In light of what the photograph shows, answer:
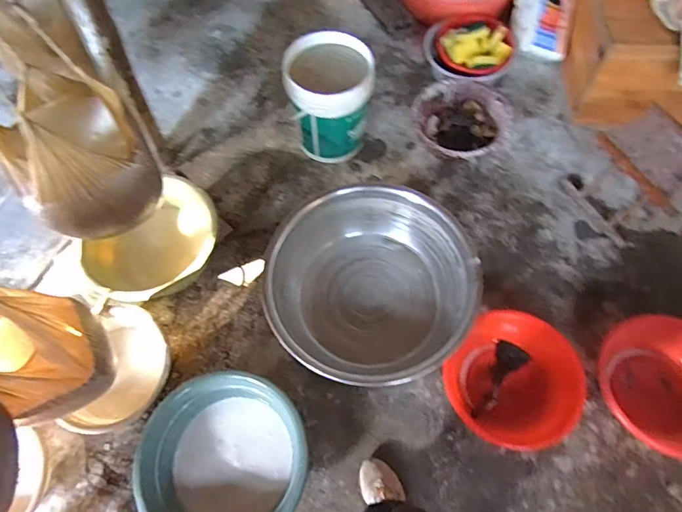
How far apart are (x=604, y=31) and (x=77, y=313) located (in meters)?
2.01

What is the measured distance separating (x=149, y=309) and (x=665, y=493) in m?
1.64

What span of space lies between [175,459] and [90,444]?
29.4 centimetres

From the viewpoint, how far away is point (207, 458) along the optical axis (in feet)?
4.38

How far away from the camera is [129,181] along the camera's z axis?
1142 mm

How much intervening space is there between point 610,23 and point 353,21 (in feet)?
3.30

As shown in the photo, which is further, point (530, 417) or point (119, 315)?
point (119, 315)

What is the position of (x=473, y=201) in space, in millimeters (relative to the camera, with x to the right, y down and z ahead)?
(471, -192, 1642)

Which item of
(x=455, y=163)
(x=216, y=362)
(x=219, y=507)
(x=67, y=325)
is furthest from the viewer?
(x=455, y=163)

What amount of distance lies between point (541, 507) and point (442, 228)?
840mm

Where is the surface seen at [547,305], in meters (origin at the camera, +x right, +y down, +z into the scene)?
(0.683, 0.164, 1.532)

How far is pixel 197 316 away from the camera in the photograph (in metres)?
1.58

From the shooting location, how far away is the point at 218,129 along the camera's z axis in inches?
75.28

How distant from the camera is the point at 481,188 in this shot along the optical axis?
1743mm

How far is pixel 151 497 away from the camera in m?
1.28

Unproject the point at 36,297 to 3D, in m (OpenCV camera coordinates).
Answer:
(-0.677, 0.091, 1.028)

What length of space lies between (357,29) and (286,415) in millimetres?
1609

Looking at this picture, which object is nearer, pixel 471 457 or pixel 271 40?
pixel 471 457

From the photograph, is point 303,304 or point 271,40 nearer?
point 303,304

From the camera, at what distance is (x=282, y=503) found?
4.097 feet

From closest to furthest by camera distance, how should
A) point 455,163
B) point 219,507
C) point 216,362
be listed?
point 219,507
point 216,362
point 455,163

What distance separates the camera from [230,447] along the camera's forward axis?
4.395 feet

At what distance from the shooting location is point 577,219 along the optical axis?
1646 millimetres
